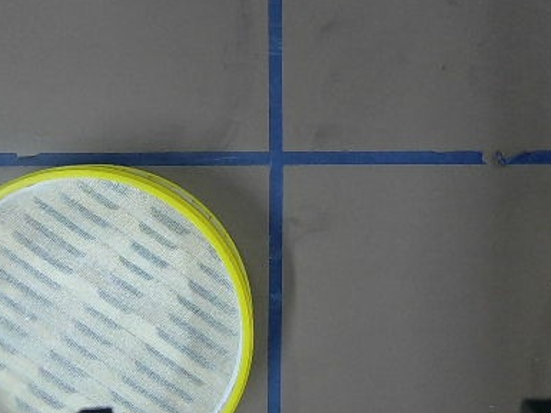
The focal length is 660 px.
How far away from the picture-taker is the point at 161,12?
1.560 feet

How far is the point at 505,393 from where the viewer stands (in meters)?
0.516

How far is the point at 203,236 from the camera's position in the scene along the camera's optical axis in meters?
0.431

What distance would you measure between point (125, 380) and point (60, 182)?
0.148 meters

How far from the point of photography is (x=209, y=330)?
1.553 feet

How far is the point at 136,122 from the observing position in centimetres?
48.3

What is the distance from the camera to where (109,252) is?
467mm

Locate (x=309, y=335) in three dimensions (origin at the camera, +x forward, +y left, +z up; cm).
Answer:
(50.4, -2.6, -9.7)

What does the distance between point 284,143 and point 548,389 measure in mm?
278

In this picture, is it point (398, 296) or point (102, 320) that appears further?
point (398, 296)

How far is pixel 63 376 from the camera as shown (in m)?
0.472

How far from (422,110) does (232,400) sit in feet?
0.808

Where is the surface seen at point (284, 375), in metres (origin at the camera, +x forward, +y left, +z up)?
(0.507, -0.006, -0.127)

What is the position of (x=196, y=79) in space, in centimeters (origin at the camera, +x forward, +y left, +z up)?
(48.1, 5.8, 9.4)

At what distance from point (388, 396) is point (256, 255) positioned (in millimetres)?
148

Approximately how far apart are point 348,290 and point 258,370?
91 millimetres

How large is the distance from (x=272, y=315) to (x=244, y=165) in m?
0.115

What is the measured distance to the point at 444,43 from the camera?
1.590ft

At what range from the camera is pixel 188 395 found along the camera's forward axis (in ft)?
1.561

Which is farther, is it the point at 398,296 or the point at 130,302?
the point at 398,296

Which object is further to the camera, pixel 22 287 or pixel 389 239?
pixel 389 239
